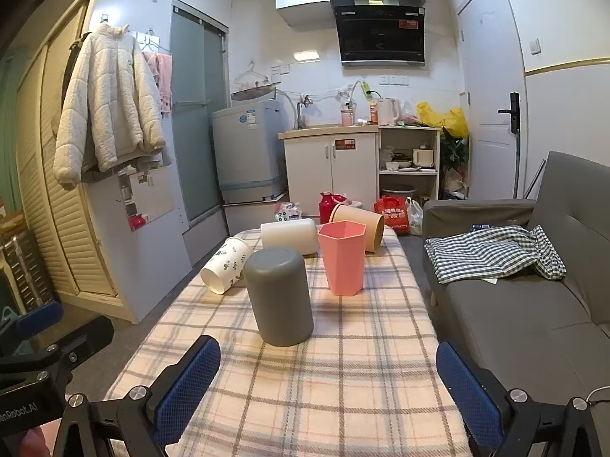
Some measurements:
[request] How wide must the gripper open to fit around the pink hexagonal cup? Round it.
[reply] about 6 cm
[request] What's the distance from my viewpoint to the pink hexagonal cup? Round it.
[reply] about 33 cm
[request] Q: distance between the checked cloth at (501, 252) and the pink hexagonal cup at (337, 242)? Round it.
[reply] about 73 cm
